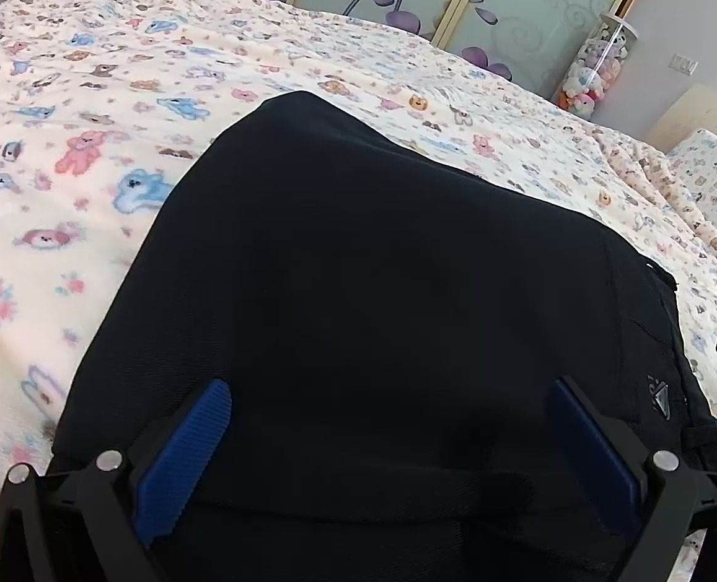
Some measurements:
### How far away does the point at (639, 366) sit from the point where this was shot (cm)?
15.8 cm.

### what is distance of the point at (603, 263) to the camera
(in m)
0.186 m.

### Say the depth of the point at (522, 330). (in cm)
15.1 cm.

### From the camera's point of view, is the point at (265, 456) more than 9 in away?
No.

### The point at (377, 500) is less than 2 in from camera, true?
No.

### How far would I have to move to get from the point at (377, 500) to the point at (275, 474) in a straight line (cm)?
3.3 cm.

